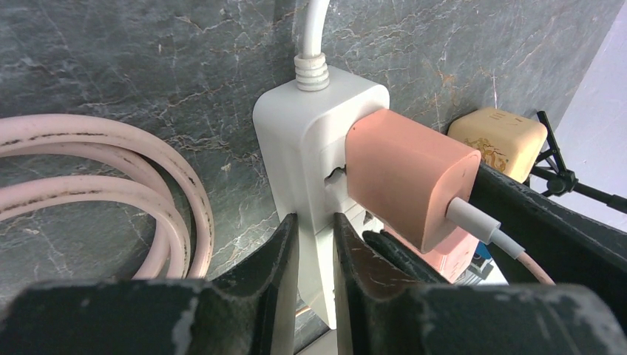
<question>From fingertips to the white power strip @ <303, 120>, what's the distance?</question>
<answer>Distance is 5.4 cm.</answer>
